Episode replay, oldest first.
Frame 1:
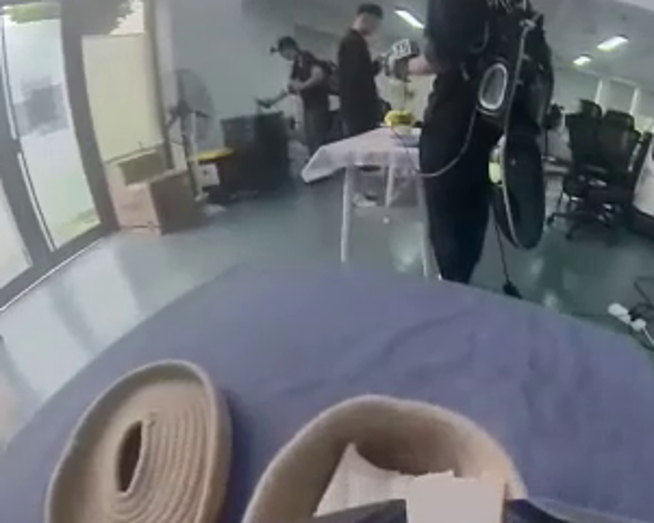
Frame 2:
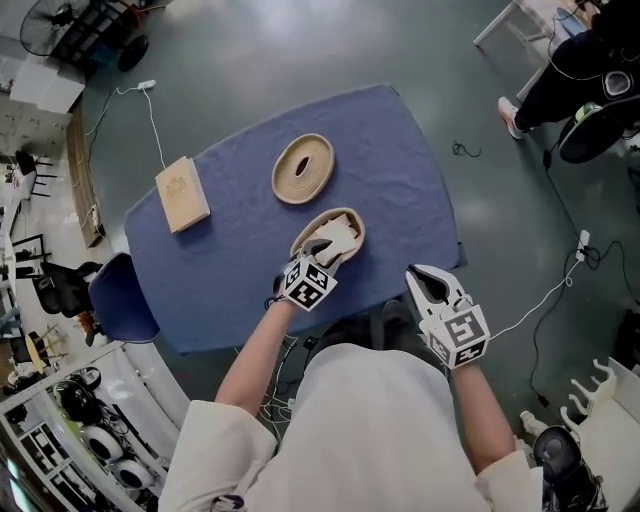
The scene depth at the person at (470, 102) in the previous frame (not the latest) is 4 ft.
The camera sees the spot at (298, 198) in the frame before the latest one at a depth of 13 ft.
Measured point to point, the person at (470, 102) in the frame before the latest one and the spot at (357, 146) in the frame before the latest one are 2 ft apart.
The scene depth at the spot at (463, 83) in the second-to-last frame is 4 ft.
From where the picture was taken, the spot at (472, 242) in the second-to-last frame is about 4 ft away.
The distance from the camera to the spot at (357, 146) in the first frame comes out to 5 ft.
